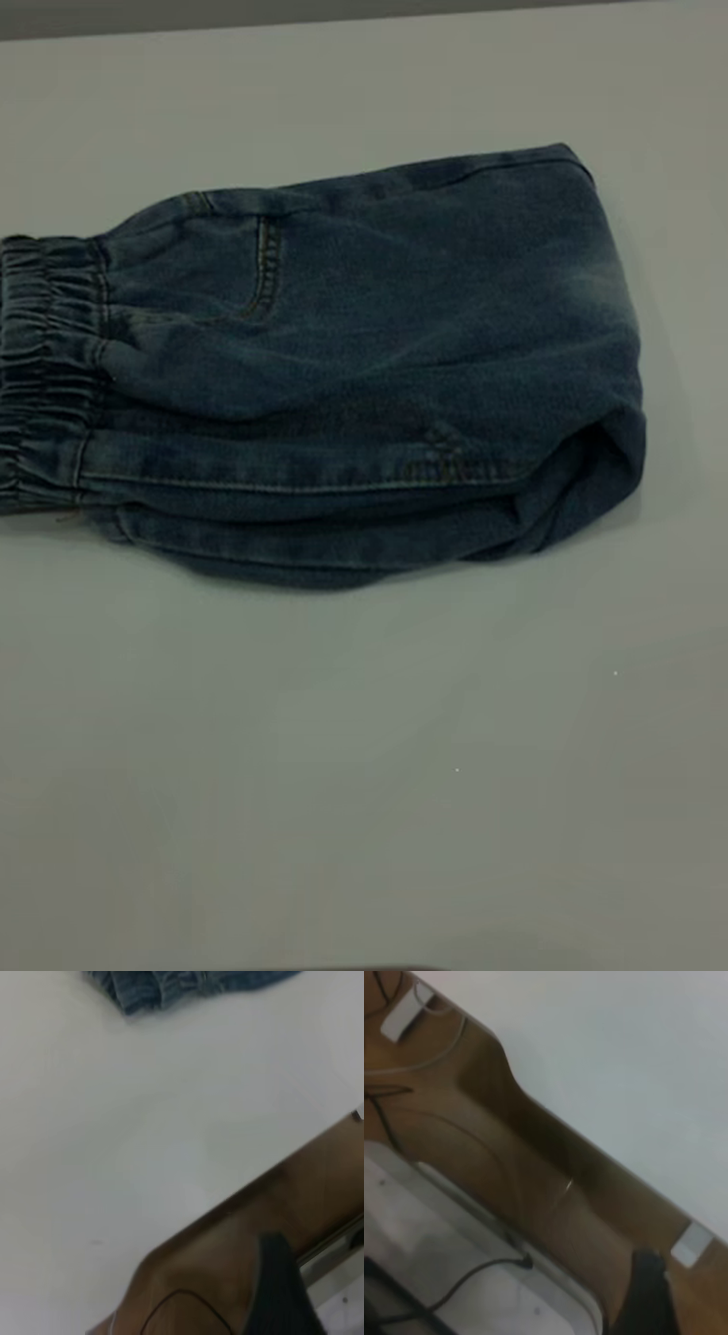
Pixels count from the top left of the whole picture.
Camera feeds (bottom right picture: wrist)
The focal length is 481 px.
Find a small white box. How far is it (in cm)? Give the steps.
Location: (402, 1014)
Opposite edges: (397, 1004), (415, 1019)
Size in pixels = sqrt((415 - 397)^2 + (1019 - 1004)^2) = 23 px
Real size ≈ 6.9 cm
Distance from the camera = focal length * real size / size in pixels = 481 * 6.9 / 23 = 144.3 cm
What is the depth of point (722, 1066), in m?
0.39
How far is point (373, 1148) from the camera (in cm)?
74.6
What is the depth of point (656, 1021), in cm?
40.0
